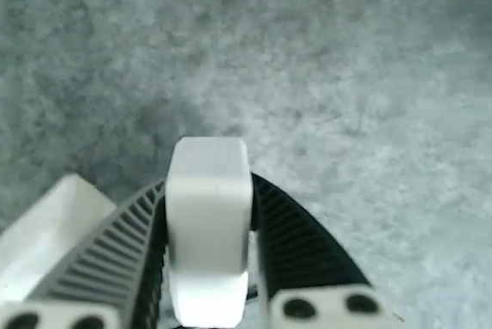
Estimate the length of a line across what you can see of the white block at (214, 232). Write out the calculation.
Actual size ≈ 2.2 cm
Edge pixels: (168, 232), (248, 232)
Apparent size = 248 - 168 = 80 px
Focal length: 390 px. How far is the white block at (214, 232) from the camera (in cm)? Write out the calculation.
Depth = focal length × actual size / apparent size = 390 × 2.2 / 80 = 10.7 cm
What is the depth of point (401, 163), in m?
0.158
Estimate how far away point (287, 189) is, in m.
0.149
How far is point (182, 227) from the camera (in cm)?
10.6
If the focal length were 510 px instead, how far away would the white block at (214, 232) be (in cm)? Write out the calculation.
Depth = focal length × actual size / apparent size = 510 × 2.2 / 80 = 14.0 cm
